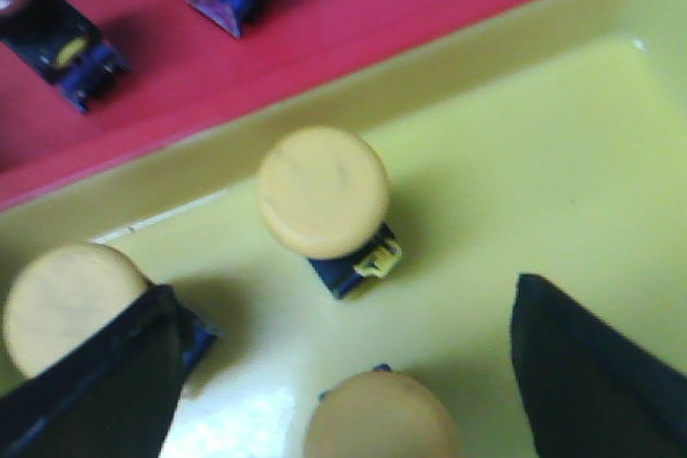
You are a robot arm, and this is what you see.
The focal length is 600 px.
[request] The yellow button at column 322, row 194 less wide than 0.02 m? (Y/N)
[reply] N
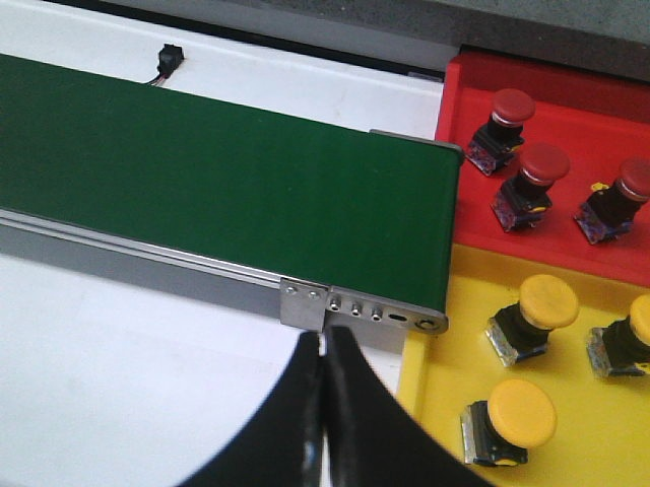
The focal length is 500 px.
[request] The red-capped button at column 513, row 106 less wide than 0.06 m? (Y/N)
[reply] Y
